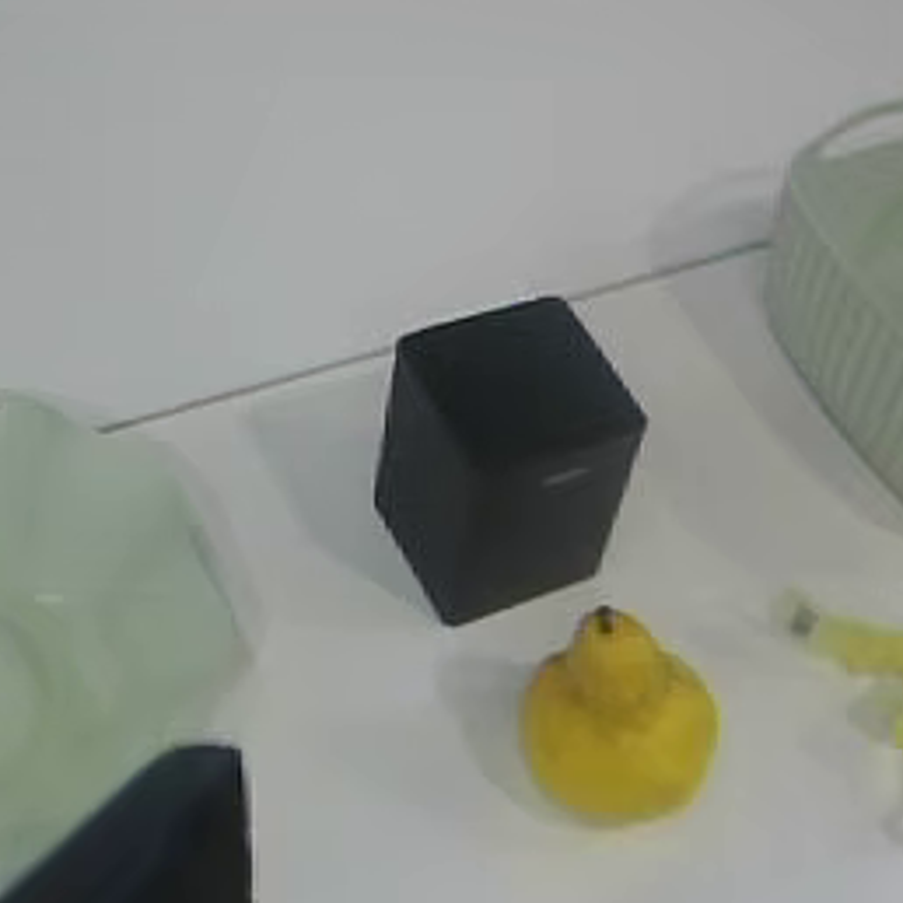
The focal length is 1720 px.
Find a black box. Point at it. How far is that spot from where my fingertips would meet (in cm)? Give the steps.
Where the fingertips would meet: at (657, 863), depth ≈ 12.0 cm
Black box: at (509, 435), depth ≈ 64.0 cm
Ahead = object depth − fingertip depth = 64.0 − 12.0 = 52.0 cm
Right of the fingertips ≈ -4.5 cm
Down from the fingertips ≈ -2.2 cm
Total distance = √(ahead² + right² + down²) = √(52.0² + (-4.5)² + (-2.2)²) = 52.2 cm
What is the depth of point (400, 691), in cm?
67.7
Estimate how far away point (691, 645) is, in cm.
71.9
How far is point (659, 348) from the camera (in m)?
0.83
